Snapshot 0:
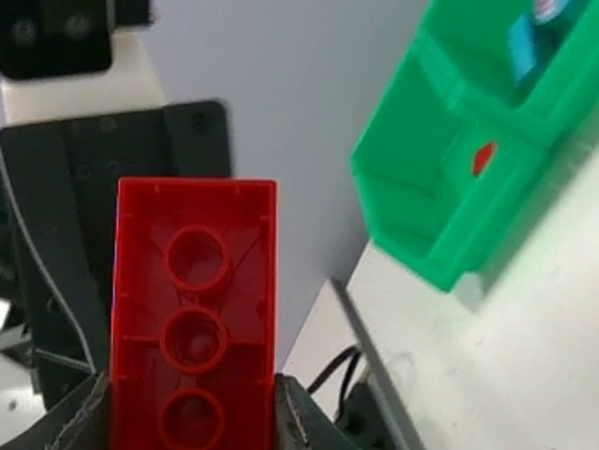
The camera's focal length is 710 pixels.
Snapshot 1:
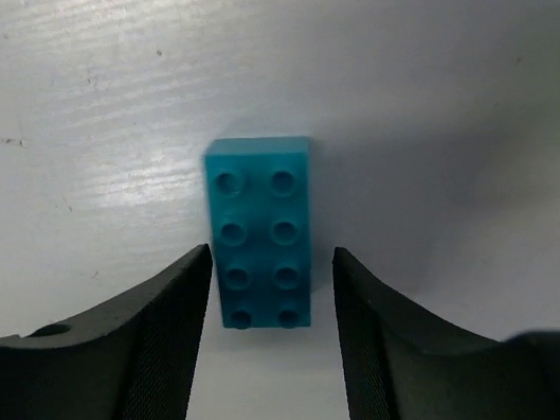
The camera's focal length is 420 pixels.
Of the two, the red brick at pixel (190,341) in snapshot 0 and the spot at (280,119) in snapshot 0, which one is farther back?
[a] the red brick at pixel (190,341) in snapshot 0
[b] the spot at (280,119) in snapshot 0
[b]
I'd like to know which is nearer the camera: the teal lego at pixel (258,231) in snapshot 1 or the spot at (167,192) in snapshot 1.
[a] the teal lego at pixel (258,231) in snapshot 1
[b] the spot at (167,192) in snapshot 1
[a]
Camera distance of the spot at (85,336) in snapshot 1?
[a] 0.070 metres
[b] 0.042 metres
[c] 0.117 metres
[a]
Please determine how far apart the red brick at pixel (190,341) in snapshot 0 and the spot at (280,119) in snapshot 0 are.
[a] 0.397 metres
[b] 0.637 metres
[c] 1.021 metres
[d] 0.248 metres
[b]
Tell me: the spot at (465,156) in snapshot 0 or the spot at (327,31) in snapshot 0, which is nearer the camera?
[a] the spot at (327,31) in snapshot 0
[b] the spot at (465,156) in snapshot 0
[b]
